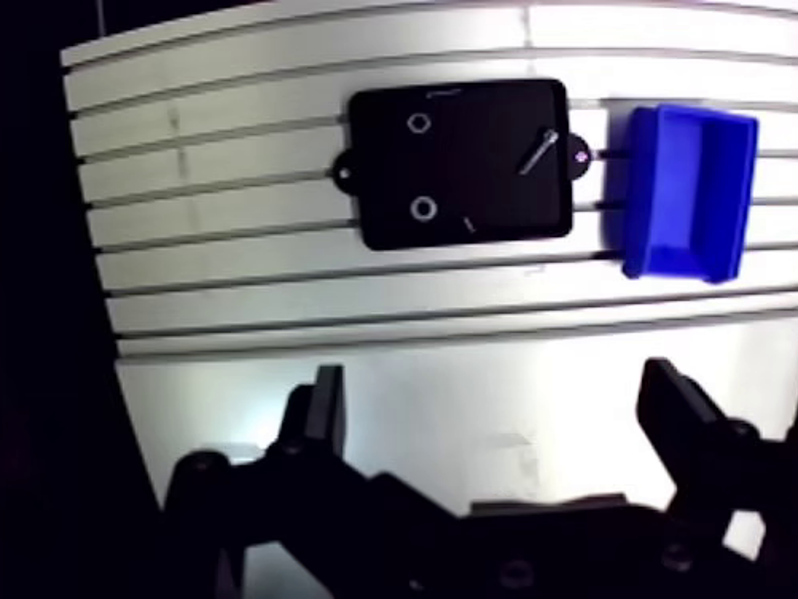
how big is the black tray lengthwise
Roughly is fine.
about 10 in
Measure the width of the black tray from the image. Roughly is fine.
about 6 in
Estimate, in the real 3D scene, the distance from the blue bin near x=688, y=193 to the black tray near x=488, y=136. Roughly is fine.
about 8 in
Camera-to-counter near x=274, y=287 range? Roughly is fine.
about 24 in
